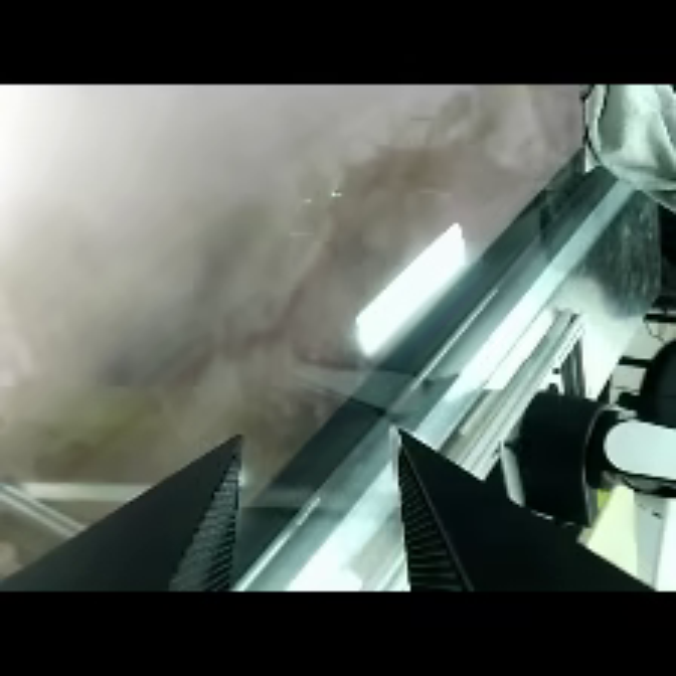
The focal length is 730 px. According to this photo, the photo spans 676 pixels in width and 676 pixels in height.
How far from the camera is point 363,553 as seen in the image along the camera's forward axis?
599mm

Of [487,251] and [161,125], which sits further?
[487,251]

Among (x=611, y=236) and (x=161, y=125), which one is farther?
(x=611, y=236)

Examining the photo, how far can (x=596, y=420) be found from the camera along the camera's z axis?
72.1 centimetres

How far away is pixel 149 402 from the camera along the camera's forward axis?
409 mm

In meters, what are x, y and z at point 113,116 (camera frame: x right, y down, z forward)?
(-0.100, -0.116, 0.360)

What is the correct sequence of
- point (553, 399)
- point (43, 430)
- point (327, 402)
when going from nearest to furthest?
point (43, 430) < point (327, 402) < point (553, 399)

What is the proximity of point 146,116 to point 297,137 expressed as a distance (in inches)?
4.70

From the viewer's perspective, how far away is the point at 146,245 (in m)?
0.39

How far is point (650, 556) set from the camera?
4.934ft

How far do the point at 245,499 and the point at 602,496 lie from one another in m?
0.45

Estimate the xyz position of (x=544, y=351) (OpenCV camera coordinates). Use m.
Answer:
(0.260, 0.002, 0.819)

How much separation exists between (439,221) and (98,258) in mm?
341

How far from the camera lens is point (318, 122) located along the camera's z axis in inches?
18.82

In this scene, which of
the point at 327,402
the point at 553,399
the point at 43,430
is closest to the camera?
the point at 43,430

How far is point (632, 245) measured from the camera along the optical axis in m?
1.03

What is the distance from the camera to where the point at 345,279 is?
0.53m

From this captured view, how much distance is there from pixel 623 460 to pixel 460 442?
0.15 m

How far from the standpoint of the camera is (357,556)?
1.948ft

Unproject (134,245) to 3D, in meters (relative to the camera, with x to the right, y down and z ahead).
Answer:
(-0.095, -0.055, 0.383)

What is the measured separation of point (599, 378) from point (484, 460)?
352 mm
